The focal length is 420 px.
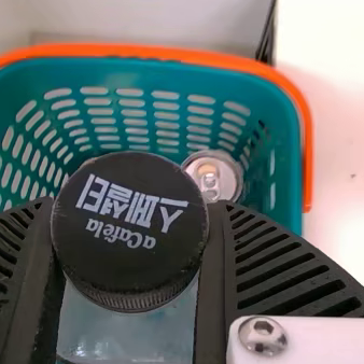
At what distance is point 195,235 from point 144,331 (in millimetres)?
34

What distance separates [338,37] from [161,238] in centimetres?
37.5

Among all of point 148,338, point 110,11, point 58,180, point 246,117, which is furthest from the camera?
point 110,11

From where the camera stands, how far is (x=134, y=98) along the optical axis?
0.404 metres

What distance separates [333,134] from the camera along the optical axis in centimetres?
38.0

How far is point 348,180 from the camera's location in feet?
1.206

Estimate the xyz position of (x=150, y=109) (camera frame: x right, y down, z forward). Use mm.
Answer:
(-32, -73, 419)

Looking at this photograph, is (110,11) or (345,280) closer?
(345,280)

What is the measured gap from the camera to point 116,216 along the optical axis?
0.347 feet

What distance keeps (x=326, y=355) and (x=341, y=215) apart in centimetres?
31.3

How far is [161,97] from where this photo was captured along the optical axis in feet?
1.311

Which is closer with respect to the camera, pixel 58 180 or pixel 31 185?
pixel 31 185

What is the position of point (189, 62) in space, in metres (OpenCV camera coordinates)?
(0.006, -0.101, 0.354)

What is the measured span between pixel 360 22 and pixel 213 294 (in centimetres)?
40.7

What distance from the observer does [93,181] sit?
11.1cm

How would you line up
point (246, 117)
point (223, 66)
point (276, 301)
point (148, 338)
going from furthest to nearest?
1. point (246, 117)
2. point (223, 66)
3. point (148, 338)
4. point (276, 301)

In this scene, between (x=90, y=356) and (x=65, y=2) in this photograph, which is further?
(x=65, y=2)

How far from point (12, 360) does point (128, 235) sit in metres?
0.040

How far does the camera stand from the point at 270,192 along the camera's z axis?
1.125 ft

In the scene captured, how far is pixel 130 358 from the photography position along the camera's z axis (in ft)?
0.386

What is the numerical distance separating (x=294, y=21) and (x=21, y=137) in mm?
287

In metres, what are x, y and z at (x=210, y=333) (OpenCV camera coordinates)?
(0.005, 0.028, 0.078)

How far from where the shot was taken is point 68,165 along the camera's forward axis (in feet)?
1.595
